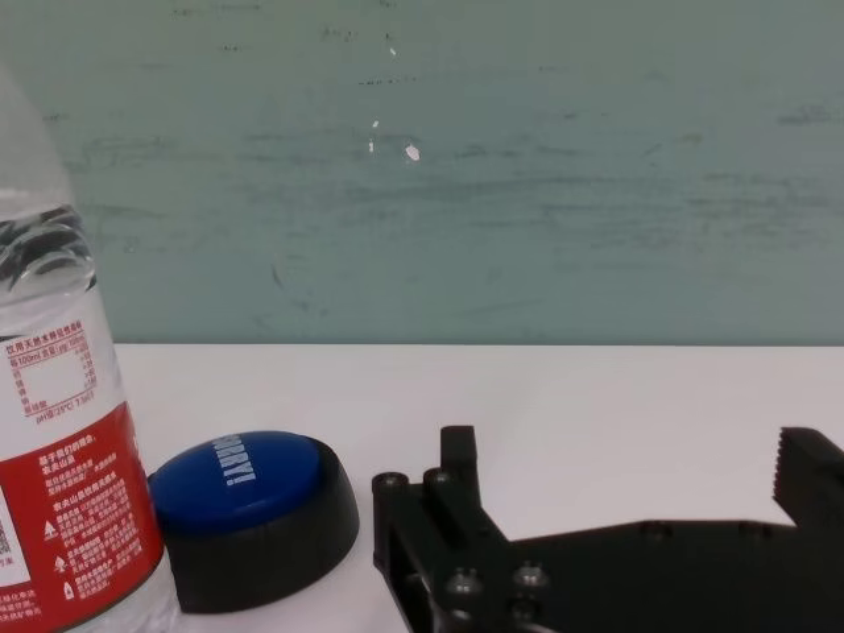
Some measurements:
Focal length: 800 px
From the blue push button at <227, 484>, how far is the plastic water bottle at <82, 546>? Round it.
7 centimeters
